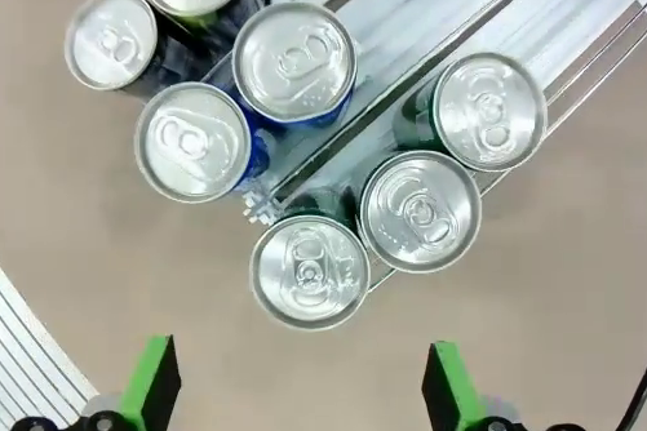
Looking through the back of a transparency of this image, is the blue can at x=292, y=57 on the left or right of the dark can at x=118, y=48?
left

Which side of the dark can at x=118, y=48, right or left from the camera's view, is nearer to the blue can at x=292, y=57 for a hand to reach in?
right

